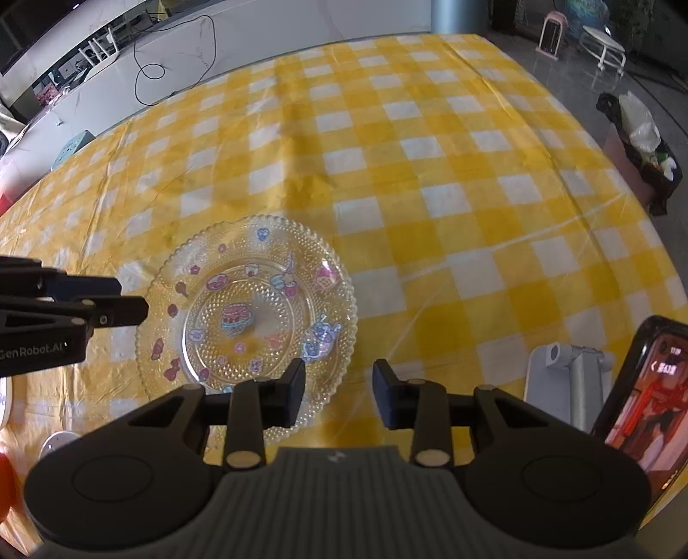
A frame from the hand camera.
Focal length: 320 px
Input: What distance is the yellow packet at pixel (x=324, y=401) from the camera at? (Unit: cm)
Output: This image doesn't seem to have a yellow packet in it.
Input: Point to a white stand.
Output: (x=567, y=382)
